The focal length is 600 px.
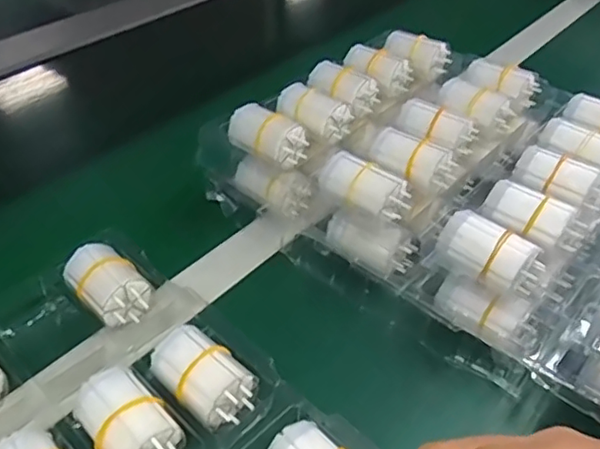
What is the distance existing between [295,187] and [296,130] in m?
0.044

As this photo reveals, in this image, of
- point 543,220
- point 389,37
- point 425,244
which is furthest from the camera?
point 389,37

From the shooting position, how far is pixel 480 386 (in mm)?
386

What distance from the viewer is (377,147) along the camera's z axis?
0.459 m

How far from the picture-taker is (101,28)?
145.8cm

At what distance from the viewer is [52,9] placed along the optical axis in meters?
1.253

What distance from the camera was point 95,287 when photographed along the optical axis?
396mm

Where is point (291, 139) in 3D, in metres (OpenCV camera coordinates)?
(-0.006, -0.065, 0.461)

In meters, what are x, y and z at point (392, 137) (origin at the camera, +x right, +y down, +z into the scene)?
(0.071, -0.067, 0.459)

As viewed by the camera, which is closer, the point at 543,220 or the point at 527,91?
the point at 543,220

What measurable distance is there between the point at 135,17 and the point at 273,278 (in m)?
1.231

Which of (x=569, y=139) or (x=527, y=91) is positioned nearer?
(x=569, y=139)

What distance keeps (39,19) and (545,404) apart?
1.248m

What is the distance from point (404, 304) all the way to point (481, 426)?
9.3 cm

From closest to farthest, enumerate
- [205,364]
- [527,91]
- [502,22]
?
1. [205,364]
2. [527,91]
3. [502,22]

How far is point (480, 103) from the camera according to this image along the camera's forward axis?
19.77 inches

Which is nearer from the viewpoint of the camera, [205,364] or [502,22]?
[205,364]

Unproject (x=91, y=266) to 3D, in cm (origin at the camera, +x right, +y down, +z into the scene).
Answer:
(-14.3, 2.9, 41.0)

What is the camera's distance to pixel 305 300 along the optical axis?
1.486ft

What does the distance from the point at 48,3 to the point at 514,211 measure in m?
1.161

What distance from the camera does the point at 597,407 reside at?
13.07 inches

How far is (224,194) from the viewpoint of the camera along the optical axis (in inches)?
19.19

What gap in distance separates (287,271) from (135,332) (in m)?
0.120
